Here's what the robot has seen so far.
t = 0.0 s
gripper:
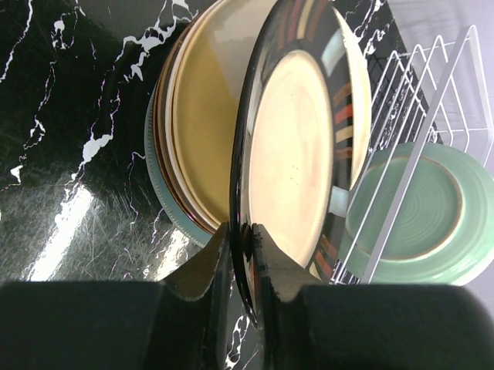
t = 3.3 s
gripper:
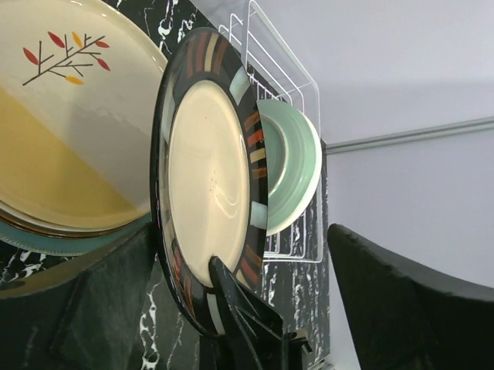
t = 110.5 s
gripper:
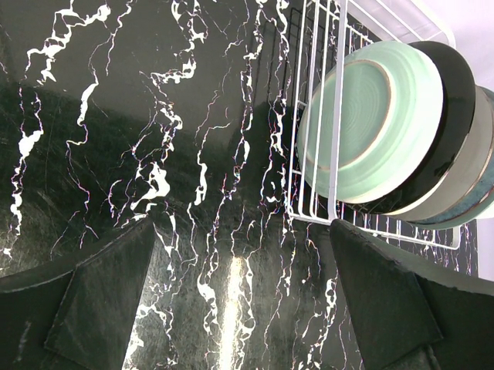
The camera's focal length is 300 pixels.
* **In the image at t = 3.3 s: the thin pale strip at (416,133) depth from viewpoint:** 37.5 inches
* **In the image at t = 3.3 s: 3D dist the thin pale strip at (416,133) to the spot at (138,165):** 36.8 inches
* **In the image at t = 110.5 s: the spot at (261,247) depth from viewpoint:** 16.1 inches
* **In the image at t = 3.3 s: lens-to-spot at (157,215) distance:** 5.4 inches
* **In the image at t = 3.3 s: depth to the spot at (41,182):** 9.0 inches
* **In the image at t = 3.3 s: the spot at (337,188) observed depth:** 41.8 inches
